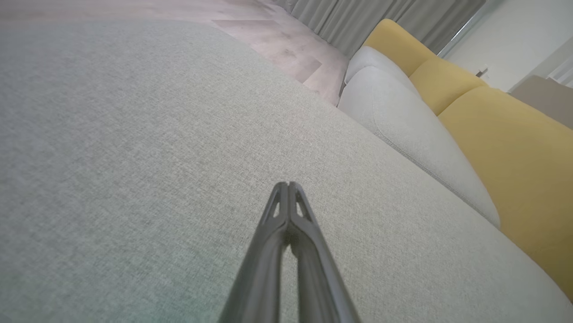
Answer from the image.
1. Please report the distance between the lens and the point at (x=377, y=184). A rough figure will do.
27 centimeters.
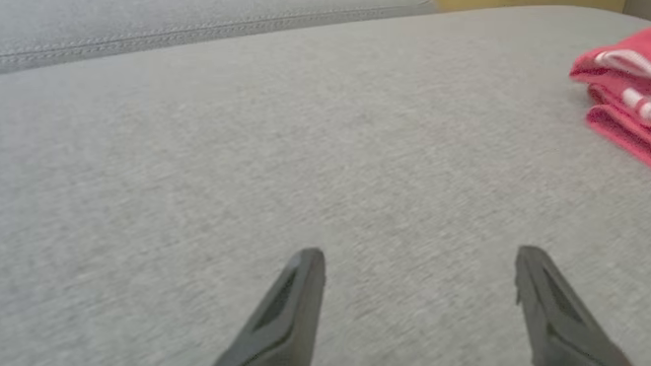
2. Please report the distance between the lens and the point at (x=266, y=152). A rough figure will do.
19 centimeters.
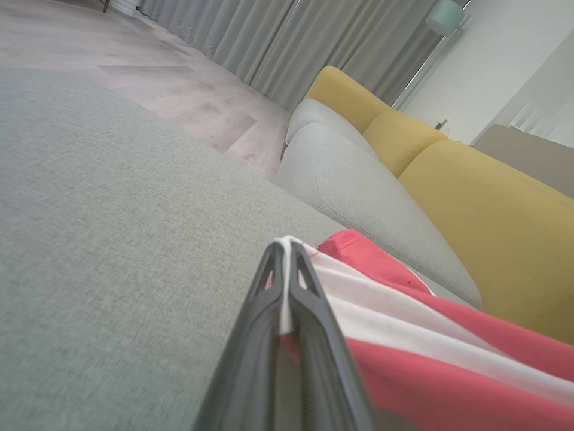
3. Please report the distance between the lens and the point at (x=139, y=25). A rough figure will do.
257 centimeters.
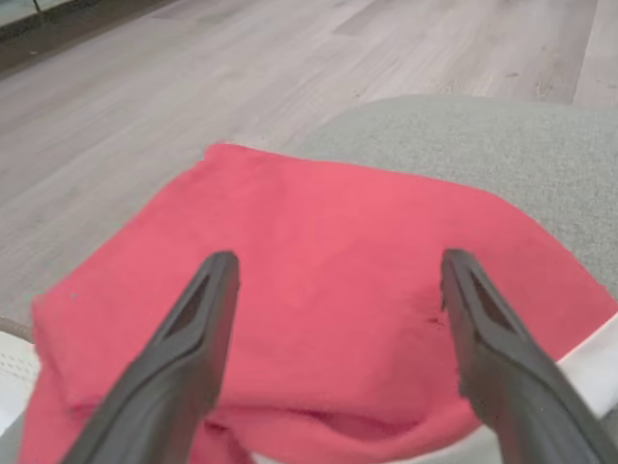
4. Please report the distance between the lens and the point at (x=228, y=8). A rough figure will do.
184 centimeters.
